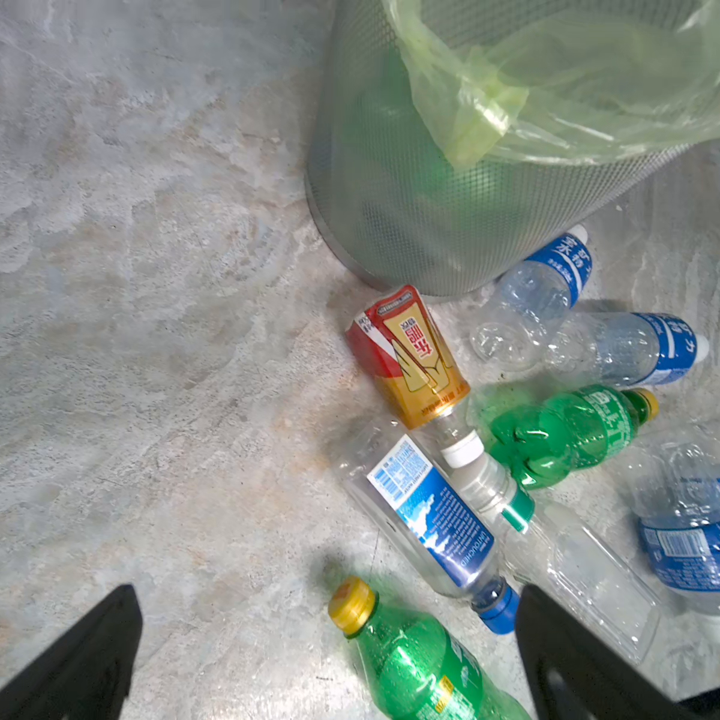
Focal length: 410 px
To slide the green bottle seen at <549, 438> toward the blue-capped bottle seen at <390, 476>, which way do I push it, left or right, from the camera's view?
left
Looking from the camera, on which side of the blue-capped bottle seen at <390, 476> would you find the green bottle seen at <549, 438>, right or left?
right
